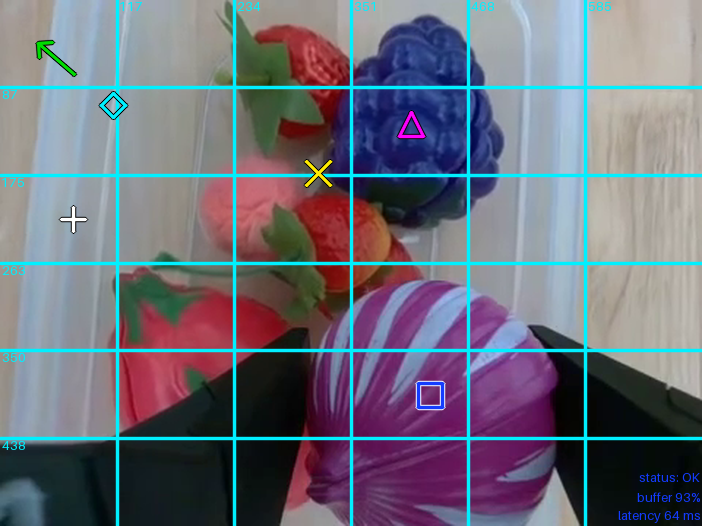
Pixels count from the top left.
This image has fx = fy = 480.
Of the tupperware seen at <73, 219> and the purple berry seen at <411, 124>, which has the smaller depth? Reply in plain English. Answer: Of the tupperware seen at <73, 219> and the purple berry seen at <411, 124>, the camera is closer to the purple berry.
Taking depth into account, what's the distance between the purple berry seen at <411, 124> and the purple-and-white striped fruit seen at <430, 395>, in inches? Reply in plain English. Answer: From the purple berry seen at <411, 124> to the purple-and-white striped fruit seen at <430, 395> it is 2.7 in.
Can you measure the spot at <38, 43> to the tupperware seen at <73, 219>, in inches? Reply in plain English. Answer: The spot at <38, 43> and the tupperware seen at <73, 219> are 2.2 in apart.
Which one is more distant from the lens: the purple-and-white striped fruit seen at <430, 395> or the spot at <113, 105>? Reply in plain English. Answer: In terms of distance to the camera, between the purple-and-white striped fruit seen at <430, 395> and the spot at <113, 105> the larger belongs to the spot at <113, 105>.
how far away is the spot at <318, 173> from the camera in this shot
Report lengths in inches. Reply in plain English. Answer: From where the picture was taken, the spot at <318, 173> is about 5.6 in away.
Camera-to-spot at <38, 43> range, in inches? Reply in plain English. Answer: Relative to the camera, the spot at <38, 43> sits at a depth of 5.9 in.
